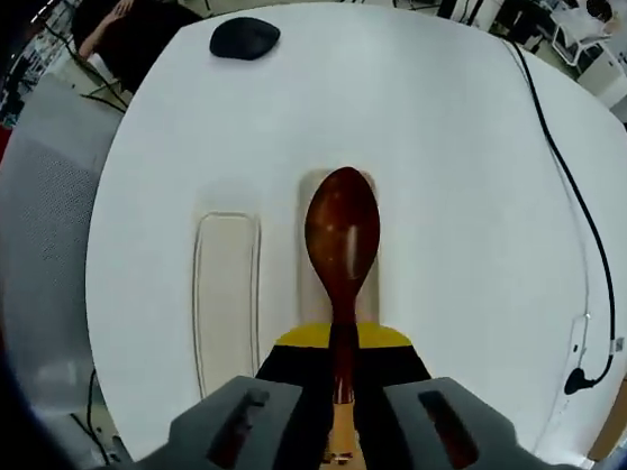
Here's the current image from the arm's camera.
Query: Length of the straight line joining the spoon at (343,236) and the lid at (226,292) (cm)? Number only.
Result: 10.1
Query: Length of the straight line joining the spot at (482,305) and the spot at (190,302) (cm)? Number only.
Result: 23.3
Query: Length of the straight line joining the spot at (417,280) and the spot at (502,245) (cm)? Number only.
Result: 8.8
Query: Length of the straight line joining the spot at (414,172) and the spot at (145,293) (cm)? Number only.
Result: 25.7
